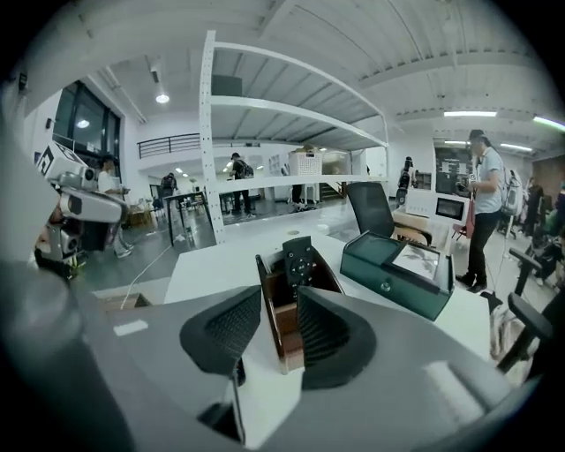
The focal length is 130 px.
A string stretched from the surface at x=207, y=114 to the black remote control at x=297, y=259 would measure 69.6 cm.
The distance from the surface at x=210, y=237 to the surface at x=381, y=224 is 218.4 cm.
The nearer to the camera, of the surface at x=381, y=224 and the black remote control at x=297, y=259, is the black remote control at x=297, y=259.
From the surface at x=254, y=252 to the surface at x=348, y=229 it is 95.8 cm.
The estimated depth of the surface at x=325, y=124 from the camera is 89.9 cm.
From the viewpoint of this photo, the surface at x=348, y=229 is 112.6 cm away.
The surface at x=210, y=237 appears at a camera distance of 198.3 cm.
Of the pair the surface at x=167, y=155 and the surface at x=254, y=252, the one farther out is the surface at x=167, y=155.
